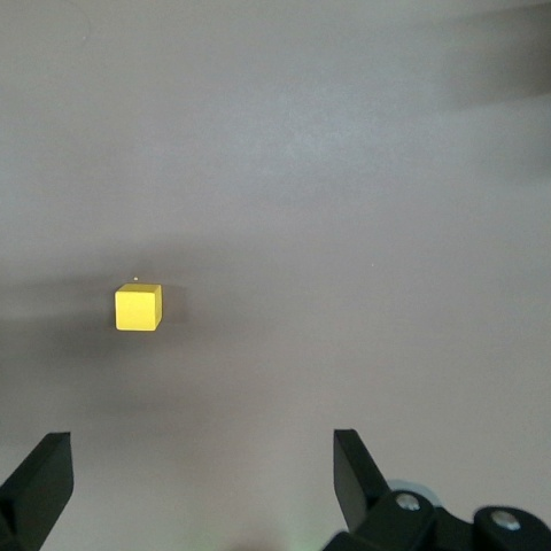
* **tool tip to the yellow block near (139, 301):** 389 millimetres.
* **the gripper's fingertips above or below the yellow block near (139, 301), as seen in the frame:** Below.
